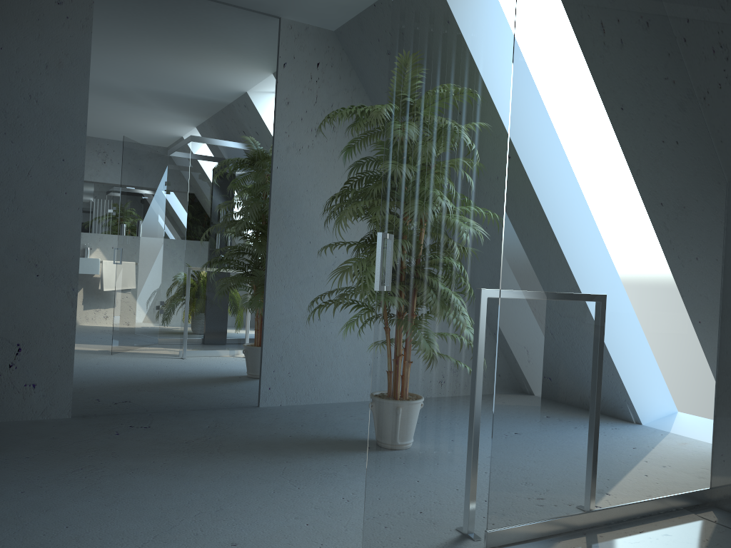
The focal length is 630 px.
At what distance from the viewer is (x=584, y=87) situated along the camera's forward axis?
1447 mm

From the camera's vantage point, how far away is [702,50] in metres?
1.34

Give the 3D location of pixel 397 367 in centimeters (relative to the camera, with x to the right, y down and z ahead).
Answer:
(8, 24, 163)

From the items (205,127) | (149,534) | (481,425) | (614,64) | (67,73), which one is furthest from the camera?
(205,127)

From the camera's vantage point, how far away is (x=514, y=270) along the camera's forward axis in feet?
4.94

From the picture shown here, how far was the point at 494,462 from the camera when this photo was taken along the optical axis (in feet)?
4.98

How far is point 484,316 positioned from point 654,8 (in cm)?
78

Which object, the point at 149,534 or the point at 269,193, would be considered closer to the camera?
the point at 149,534

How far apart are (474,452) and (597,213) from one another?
637 millimetres

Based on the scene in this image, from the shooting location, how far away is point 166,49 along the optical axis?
12.2 ft

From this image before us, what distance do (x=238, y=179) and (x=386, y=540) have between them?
9.14ft

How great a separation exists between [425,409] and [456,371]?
0.13 meters

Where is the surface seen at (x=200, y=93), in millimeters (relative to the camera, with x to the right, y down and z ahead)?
(-999, -1094, 3828)

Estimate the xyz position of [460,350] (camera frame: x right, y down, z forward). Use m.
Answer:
(0.23, 0.19, 1.56)

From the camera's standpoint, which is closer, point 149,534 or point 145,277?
point 149,534

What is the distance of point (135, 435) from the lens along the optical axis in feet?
10.6

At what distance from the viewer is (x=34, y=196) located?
340cm

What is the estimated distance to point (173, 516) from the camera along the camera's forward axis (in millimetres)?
2225

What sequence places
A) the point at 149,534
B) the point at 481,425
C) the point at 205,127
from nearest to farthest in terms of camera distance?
1. the point at 481,425
2. the point at 149,534
3. the point at 205,127

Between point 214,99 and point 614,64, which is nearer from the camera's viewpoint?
point 614,64

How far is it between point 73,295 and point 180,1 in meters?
1.83

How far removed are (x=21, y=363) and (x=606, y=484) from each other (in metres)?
3.10

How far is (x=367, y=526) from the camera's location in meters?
1.66
